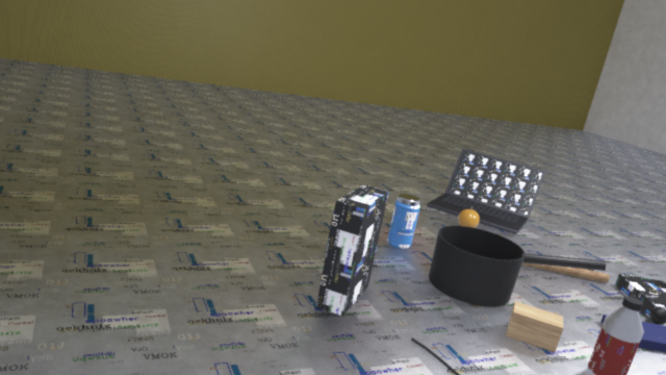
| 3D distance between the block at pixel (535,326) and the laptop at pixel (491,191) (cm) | 99 |
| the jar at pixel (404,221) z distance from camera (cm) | 143 |
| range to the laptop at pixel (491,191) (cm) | 201 |
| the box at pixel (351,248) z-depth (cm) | 101 |
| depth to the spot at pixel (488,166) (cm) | 205 |
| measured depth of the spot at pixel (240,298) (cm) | 104 |
